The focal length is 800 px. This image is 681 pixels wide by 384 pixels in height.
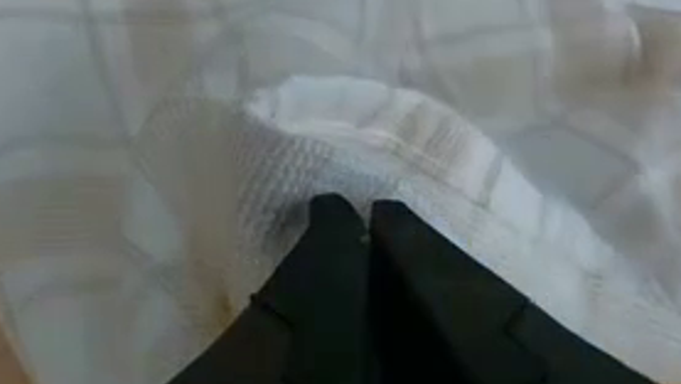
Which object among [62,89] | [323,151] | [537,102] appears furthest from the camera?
[537,102]

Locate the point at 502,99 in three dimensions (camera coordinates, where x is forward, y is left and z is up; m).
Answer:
(0.261, -0.052, 0.030)

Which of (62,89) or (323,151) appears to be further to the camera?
(62,89)

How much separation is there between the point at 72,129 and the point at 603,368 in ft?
0.579

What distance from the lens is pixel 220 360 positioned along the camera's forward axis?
66 mm

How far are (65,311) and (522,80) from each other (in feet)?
0.522

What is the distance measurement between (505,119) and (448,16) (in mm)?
40

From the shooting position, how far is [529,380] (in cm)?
6.4

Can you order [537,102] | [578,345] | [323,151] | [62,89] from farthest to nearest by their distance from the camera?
[537,102] > [62,89] > [323,151] > [578,345]

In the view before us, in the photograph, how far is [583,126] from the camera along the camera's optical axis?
0.837 ft

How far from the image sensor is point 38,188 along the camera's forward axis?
8.16 inches

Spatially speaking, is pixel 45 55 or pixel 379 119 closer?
pixel 379 119

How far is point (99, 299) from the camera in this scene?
7.93 inches

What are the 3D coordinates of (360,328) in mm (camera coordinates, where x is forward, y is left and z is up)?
(73, -2, -12)

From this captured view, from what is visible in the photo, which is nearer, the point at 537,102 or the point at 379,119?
the point at 379,119

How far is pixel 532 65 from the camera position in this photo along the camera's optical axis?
26.8 centimetres

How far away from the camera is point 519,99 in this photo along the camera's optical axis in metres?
0.262

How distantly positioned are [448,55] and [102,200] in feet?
0.394

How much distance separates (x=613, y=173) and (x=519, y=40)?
58 mm

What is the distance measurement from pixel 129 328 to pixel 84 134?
0.054 m

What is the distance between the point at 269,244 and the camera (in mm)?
128

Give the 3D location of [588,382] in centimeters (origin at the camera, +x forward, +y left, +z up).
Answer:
(6.3, -1.9, -1.4)

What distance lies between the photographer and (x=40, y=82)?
21.3cm
